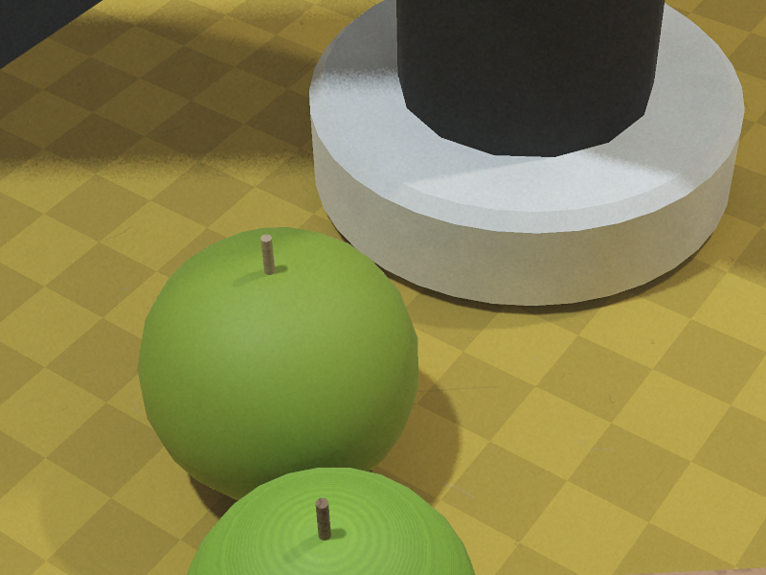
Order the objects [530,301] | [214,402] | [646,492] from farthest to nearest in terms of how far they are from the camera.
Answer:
[530,301], [646,492], [214,402]

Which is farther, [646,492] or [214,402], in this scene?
[646,492]

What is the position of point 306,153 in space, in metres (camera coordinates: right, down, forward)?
(-0.024, -0.042, 0.459)

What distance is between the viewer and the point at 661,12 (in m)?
0.40

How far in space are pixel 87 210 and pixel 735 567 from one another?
0.719 feet

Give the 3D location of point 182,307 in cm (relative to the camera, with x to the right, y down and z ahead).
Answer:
(-4.6, 0.4, 32.9)

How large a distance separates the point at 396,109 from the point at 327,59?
1.28 inches

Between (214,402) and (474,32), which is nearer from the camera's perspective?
(214,402)

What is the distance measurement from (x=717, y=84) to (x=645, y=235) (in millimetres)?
59

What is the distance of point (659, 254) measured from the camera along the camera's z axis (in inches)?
15.85

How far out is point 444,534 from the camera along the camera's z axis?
0.962ft

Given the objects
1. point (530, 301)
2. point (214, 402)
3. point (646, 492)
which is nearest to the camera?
point (214, 402)

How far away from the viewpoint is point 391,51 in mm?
438

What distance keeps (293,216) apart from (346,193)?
0.106 feet

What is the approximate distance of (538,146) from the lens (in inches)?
15.64

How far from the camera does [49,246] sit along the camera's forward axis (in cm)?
43.0

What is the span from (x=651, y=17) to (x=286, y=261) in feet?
0.42

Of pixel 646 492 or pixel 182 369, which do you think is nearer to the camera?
pixel 182 369

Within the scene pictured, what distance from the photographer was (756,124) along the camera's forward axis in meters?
0.47

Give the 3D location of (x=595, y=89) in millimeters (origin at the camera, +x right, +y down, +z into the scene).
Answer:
(57, -53, 388)

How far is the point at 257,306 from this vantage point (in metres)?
0.32

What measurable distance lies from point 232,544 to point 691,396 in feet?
0.49

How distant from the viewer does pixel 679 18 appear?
0.45 m
